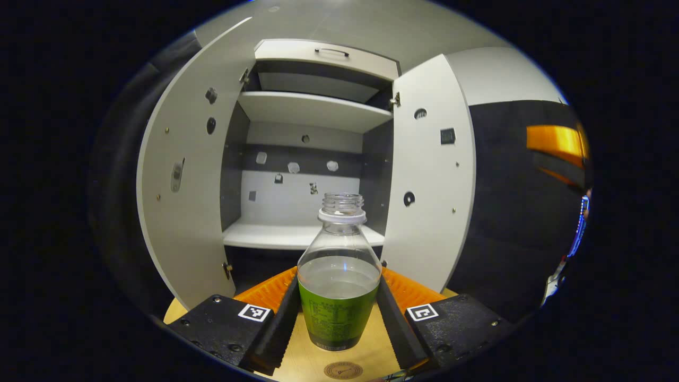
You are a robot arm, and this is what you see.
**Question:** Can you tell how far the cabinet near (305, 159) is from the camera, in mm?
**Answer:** approximately 652 mm

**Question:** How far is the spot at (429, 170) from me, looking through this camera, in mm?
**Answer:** approximately 331 mm

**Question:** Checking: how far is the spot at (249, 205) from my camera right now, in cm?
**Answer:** approximately 60.0 cm

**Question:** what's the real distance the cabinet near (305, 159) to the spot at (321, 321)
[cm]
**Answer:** approximately 62.6 cm

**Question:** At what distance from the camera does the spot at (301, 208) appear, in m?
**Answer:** approximately 0.662 m

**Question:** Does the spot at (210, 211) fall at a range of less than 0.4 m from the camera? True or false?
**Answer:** true

